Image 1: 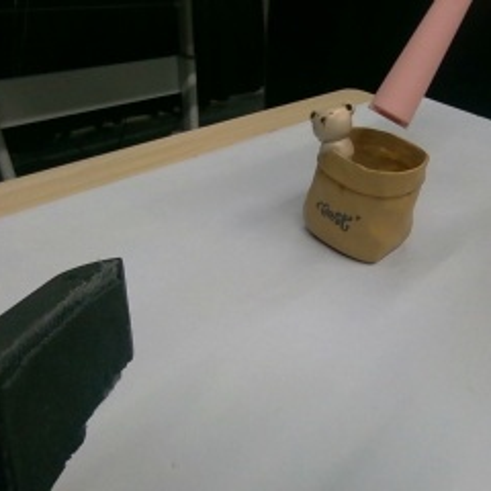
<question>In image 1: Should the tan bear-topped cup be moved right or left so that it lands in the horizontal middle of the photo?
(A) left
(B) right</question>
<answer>A</answer>
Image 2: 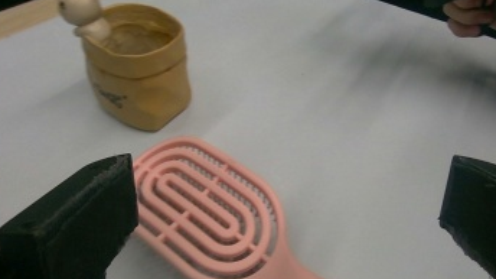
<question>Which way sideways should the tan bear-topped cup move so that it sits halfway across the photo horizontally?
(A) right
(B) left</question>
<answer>A</answer>
